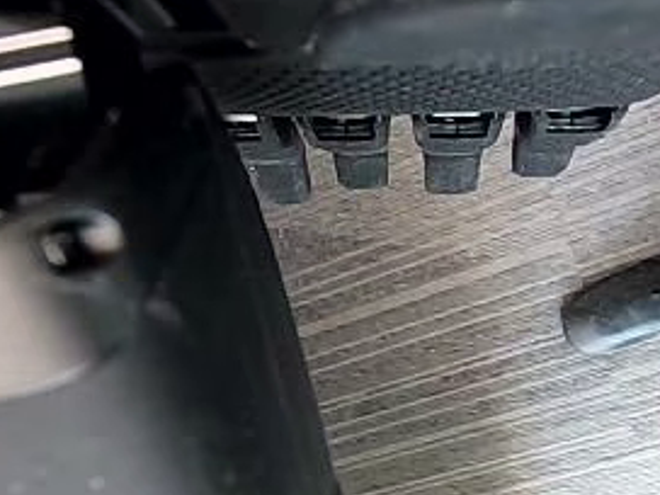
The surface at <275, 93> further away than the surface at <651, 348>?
No
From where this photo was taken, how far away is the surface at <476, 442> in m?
0.734 m
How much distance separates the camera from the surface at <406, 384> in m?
0.733 m
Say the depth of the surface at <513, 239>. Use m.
0.661 m
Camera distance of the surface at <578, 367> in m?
0.681 m
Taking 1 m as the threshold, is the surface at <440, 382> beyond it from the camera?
No
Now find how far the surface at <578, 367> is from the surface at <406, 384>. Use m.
0.172 m
